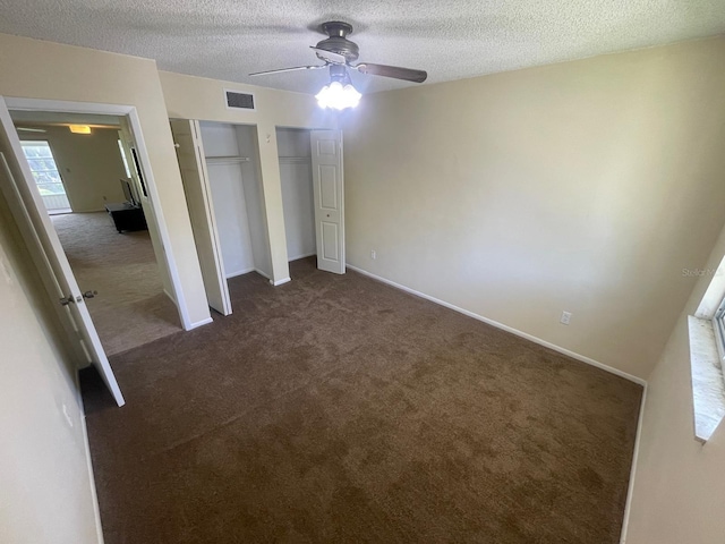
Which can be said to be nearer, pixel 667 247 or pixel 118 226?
pixel 667 247

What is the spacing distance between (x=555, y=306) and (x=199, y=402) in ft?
10.5

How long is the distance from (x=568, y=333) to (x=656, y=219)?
3.84 ft

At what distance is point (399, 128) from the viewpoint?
3.50m

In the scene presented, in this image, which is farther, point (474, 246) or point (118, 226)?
point (118, 226)

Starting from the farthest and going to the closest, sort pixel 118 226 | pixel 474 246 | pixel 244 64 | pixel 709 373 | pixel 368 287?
pixel 118 226, pixel 368 287, pixel 474 246, pixel 244 64, pixel 709 373

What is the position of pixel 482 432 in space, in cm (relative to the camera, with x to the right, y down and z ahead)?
(83, 111, 206)

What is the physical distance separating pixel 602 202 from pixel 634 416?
163 cm

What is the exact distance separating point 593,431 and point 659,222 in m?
1.56

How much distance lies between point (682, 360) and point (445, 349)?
1610 millimetres

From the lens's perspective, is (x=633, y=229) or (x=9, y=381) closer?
(x=9, y=381)

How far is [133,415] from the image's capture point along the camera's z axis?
217 cm

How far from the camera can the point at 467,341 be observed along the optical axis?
3.04 meters

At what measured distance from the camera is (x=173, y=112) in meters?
2.86

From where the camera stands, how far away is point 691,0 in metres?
1.36

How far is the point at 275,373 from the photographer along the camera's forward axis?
2594mm

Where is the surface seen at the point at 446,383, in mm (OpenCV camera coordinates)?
(708, 936, 2492)

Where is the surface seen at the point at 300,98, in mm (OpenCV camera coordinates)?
(-782, -2203, 3766)

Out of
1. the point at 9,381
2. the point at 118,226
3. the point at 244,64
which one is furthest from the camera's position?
the point at 118,226

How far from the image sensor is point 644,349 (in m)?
2.42

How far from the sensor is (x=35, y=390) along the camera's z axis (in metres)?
1.28

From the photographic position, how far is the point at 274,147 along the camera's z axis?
3.70m

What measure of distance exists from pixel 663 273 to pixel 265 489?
3086 millimetres
